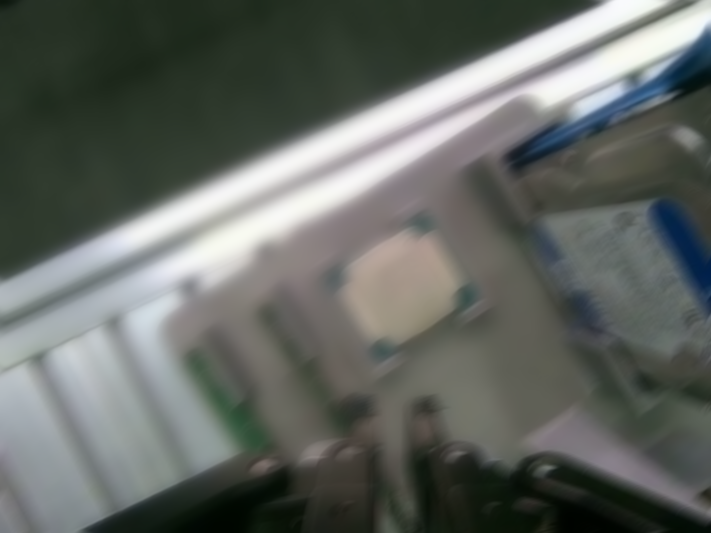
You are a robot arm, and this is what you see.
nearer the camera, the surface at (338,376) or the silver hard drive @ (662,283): The silver hard drive @ (662,283).
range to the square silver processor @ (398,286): 8.8in.
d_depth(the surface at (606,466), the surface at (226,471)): 3.7in.
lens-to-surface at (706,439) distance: 9.6in.
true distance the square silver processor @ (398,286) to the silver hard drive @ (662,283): 4.2in.
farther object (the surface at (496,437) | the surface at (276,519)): The surface at (496,437).
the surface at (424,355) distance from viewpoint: 9.4in.
